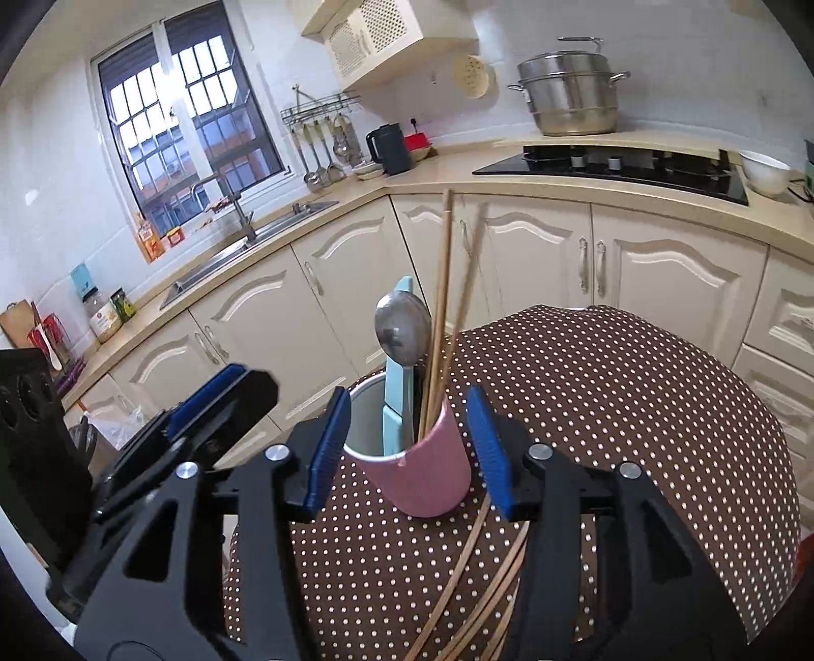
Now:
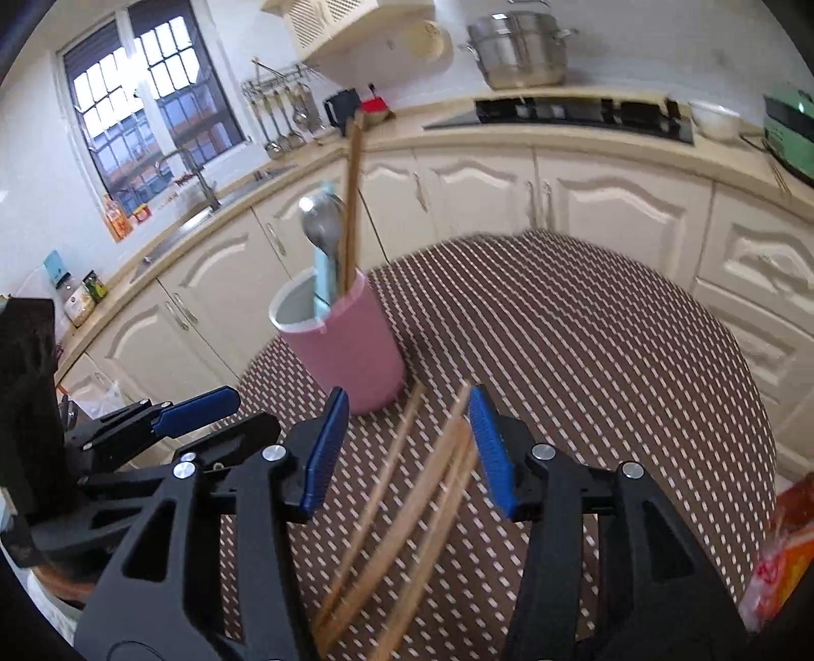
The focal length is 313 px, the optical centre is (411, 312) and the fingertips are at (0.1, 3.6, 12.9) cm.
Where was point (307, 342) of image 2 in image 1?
[382, 473]
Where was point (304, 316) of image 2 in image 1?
[376, 436]
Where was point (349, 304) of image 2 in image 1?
[430, 434]
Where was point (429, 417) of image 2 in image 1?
[498, 530]
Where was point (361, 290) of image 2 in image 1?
[442, 421]
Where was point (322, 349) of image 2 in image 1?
[397, 478]
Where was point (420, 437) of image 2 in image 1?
[487, 548]
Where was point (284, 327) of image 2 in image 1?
[358, 455]
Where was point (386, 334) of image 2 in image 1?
[462, 449]
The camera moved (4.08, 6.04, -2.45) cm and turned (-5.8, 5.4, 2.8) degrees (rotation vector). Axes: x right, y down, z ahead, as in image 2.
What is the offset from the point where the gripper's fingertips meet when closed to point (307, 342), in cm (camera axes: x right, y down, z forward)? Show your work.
Same point in image 1: (382, 473)
Lens distortion: too large to triangulate
Estimated depth ≈ 20.8 cm
Right of the camera ≈ -7.2 cm
Down from the camera ≈ 2.1 cm
From the fingertips = (right, down, depth) - fingertips = (-7.2, 2.1, 20.8) - (0.1, 3.6, 12.9) = (-7.3, -1.5, 7.9) cm
Would the fingertips close on that exact spot? no
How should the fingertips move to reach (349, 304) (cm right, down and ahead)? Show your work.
Same point in image 1: (430, 434)
Lens distortion: small
With the camera's turn undone = (430, 434) rotated by (5.8, -5.4, -2.8) degrees = (405, 398)
Disparity in y = 398 - 304 = 94 px
Pixels from centre = 398 - 312 = 86 px
Depth = (focal length * move down - pixels from centre * move ahead) / disparity = (313 * 6.04 - 86 * (-2.45)) / 94 = (1890.52 - (-210.7)) / 94 = 2101.22 / 94 = 22.4 cm
Right of the camera = (x - centre x) * depth / focal length = (349 - 411) * 22.4 / 313 = -4.4 cm
Down from the camera = (y - centre y) * depth / focal length = (304 - 312) * 22.4 / 313 = -0.6 cm
From the fingertips = (right, down, depth) - fingertips = (-4.4, -0.6, 22.4) - (0.1, 3.6, 12.9) = (-4.5, -4.2, 9.5) cm
Would the fingertips close on that exact spot? no
